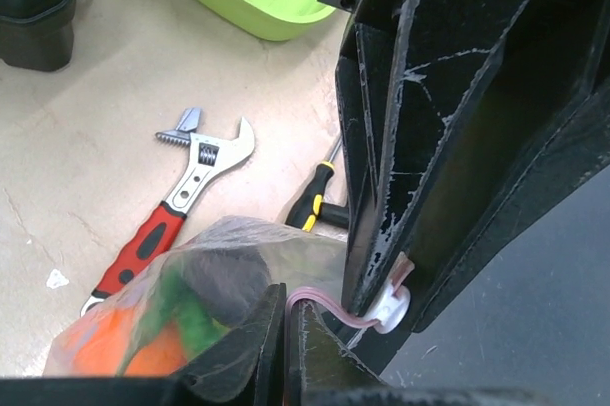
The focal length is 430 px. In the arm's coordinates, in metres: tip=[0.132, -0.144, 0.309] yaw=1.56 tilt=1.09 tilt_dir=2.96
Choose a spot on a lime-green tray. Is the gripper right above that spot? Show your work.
Lime-green tray: pixel (270, 19)
Where the gripper would land: (207, 313)
Gap right in the picture ≈ 0.039 m
Gap up in the picture ≈ 0.296 m
Picture right, in the arm's axes = (cos(yaw), sin(yaw)) = (cos(1.56), sin(1.56)) = (0.011, 1.000)
Picture up, in the arm's axes = (-sin(yaw), cos(yaw)) = (-1.000, 0.011)
Move = gap right * picture right + gap up * picture up = 0.039 * (0.011, 1.000) + 0.296 * (-1.000, 0.011) = (-0.296, 0.042) m
New position = tip + move = (0.132, -0.144) + (-0.296, 0.042) = (-0.164, -0.102) m
Distance to move = sqrt((-0.296)^2 + 0.042^2) = 0.299 m
Lined up (within 0.02 m)? 0.299 >= 0.02, so no
